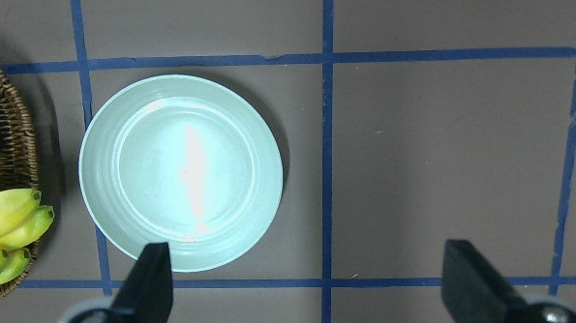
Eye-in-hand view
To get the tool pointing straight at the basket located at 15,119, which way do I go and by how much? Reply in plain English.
Relative to where the gripper currently aims, the basket located at 15,119 lies 10.8 inches left and 0.0 inches up.

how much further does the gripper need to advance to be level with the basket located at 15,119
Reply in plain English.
The gripper's remaining advance to be level with the basket located at 15,119 is 11.3 inches.

